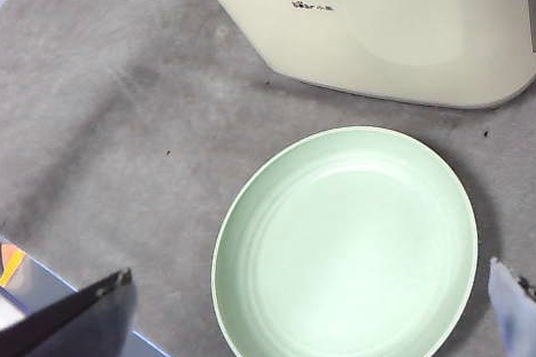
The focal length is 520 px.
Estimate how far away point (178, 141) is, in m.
0.517
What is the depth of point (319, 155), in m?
0.421
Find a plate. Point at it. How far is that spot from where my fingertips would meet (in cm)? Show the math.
Where the fingertips would meet: at (318, 283), depth ≈ 13.4 cm
Plate: at (344, 260), depth ≈ 38.6 cm
Ahead = object depth − fingertip depth = 38.6 − 13.4 = 25.2 cm
Right of the fingertips ≈ 1.9 cm
Down from the fingertips ≈ 3.2 cm
Total distance = √(ahead² + right² + down²) = √(25.2² + 1.9² + 3.2²) = 25.5 cm
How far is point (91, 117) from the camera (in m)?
0.590
